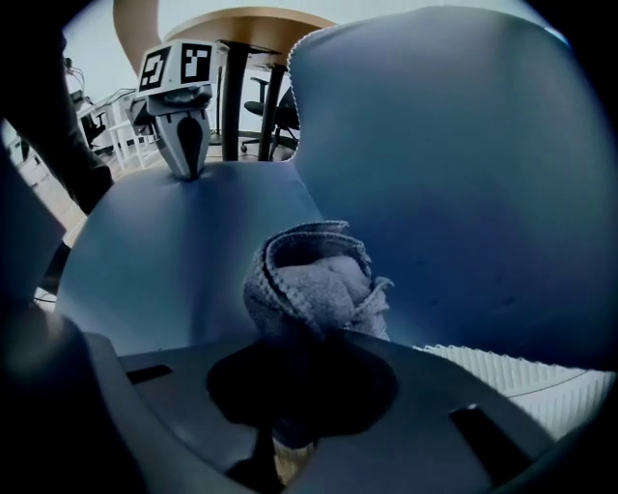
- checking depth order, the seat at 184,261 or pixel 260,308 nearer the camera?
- Pixel 260,308
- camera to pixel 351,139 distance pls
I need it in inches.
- 5.0 inches
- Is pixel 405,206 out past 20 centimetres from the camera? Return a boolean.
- False
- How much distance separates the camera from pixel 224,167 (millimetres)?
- 212 millimetres
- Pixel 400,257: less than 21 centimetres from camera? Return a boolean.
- True
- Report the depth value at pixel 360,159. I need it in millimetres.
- 120 millimetres
